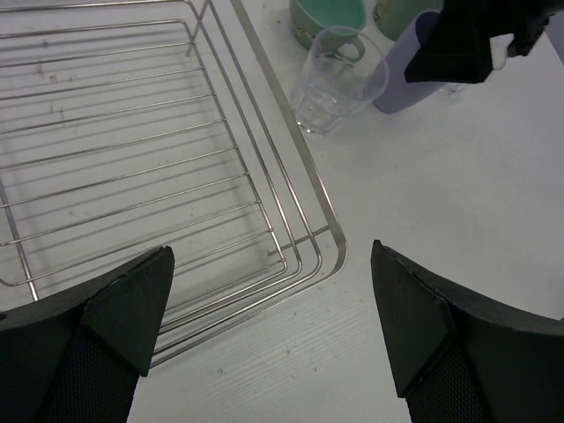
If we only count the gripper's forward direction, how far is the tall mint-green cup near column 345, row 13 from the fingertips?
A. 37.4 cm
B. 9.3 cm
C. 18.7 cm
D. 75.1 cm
A. 37.4 cm
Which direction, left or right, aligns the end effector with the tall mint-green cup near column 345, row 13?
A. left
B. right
B. right
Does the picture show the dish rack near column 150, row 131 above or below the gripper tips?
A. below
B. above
B. above
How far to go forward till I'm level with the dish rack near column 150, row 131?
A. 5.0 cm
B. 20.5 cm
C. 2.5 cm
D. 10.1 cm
B. 20.5 cm
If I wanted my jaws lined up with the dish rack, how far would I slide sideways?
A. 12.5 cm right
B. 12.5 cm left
B. 12.5 cm left
